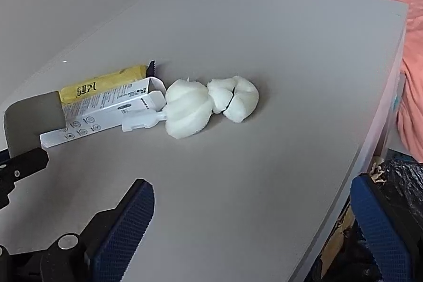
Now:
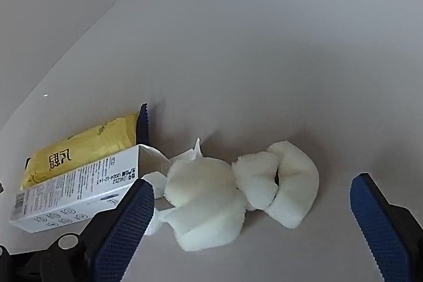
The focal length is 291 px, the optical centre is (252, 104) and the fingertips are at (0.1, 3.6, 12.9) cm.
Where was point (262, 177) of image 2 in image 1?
[224, 89]
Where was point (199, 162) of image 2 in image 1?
[189, 80]
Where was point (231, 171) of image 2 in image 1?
[206, 87]
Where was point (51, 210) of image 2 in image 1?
[75, 119]
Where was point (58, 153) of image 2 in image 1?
[85, 85]
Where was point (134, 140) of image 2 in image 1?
[145, 77]
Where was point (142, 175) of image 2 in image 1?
[150, 92]
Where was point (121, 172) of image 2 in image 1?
[135, 90]
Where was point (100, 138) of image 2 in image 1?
[120, 76]
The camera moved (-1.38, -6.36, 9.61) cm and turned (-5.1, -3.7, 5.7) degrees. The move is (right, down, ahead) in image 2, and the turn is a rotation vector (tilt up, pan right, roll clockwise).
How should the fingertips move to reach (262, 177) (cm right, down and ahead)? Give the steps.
Same point in image 1: (224, 89)
Lens distortion: small
Corrected for the turn = (224, 89) rotated by (5.1, 3.7, -5.7) degrees = (240, 65)
Shift in y = 65 − 177 = -112 px
Pixels from centre = 65 − 104 = -39 px
Depth = (focal length × move down − pixels from centre × move ahead) / shift = (291 × (-6.36) − (-39) × 9.61) / (-112) = (-1850.76 − (-374.79)) / (-112) = -1475.97 / (-112) = 13.2 cm
Right of the camera = (x − centre x) × depth / focal length = (262 − 252) × 13.2 / 291 = 0.5 cm
Down from the camera = (y − centre y) × depth / focal length = (177 − 104) × 13.2 / 291 = 3.3 cm
Offset = (right, down, depth) − fingertips = (0.5, 3.3, 13.2) − (0.1, 3.6, 12.9) = (0.4, -0.3, 0.3) cm
Between the fingers? yes
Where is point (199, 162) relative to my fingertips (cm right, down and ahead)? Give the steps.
Same point in image 1: (189, 80)
Lens distortion: small
Corrected for the turn = (189, 80) rotated by (5.1, 3.7, -5.7) degrees = (205, 60)
Shift in y = 60 − 162 = -102 px
Pixels from centre = 60 − 104 = -44 px
Depth = (focal length × move down − pixels from centre × move ahead) / shift = (291 × (-6.36) − (-44) × 9.61) / (-102) = (-1850.76 − (-422.84)) / (-102) = -1427.92 / (-102) = 14.0 cm
Right of the camera = (x − centre x) × depth / focal length = (199 − 252) × 14.0 / 291 = -2.5 cm
Down from the camera = (y − centre y) × depth / focal length = (162 − 104) × 14.0 / 291 = 2.8 cm
Offset = (right, down, depth) − fingertips = (-2.5, 2.8, 14.0) − (0.1, 3.6, 12.9) = (-2.6, -0.8, 1.1) cm
Between the fingers? maybe
